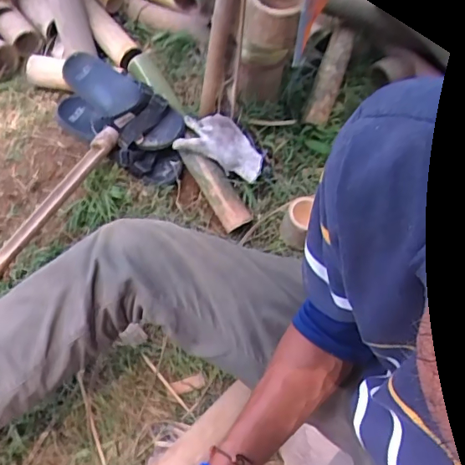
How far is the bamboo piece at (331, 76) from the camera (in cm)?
107.5
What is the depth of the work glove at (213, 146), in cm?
94.3
